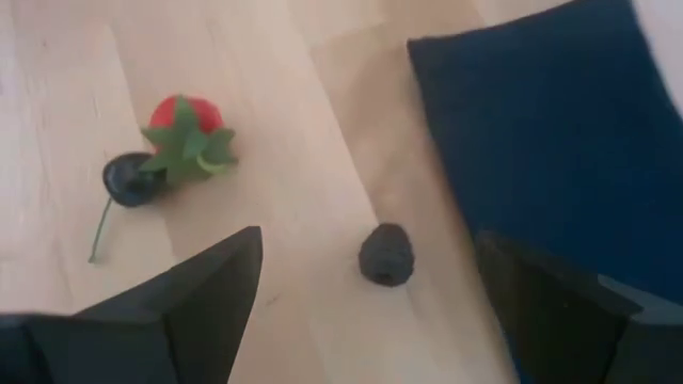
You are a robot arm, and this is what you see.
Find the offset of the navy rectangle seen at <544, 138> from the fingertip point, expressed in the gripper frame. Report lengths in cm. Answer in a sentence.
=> The displacement from the fingertips to the navy rectangle seen at <544, 138> in the end-effector frame is 7.9cm to the right, 2.5cm up and 5.3cm forward.
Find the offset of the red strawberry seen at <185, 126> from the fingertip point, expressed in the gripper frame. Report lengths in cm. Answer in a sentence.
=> The displacement from the fingertips to the red strawberry seen at <185, 126> in the end-effector frame is 7.2cm to the left, 3.2cm up and 4.2cm forward.
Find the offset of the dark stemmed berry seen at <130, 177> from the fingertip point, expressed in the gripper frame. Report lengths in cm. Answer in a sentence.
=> The displacement from the fingertips to the dark stemmed berry seen at <130, 177> in the end-effector frame is 9.5cm to the left, 1.2cm up and 3.7cm forward.
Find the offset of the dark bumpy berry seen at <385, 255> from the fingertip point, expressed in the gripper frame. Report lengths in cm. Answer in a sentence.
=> The displacement from the fingertips to the dark bumpy berry seen at <385, 255> in the end-effector frame is 0.7cm to the right, 1.5cm down and 2.1cm forward.
